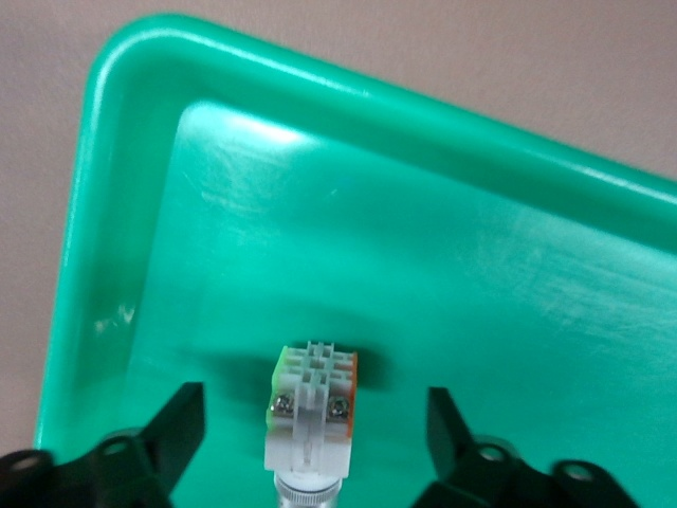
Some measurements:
1. How far is the spot at (314, 150) from me, looking through this camera in millimetres? Roughly is fine. Format: JSON
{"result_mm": 154}
2. How far is the spot at (122, 469) from me, looking through this camera in millimetres? Roughly is fine. Format: JSON
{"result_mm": 100}
3. How far is the spot at (174, 64) from me, looking through this camera in millimetres? Roughly is fine. Format: JSON
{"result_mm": 131}
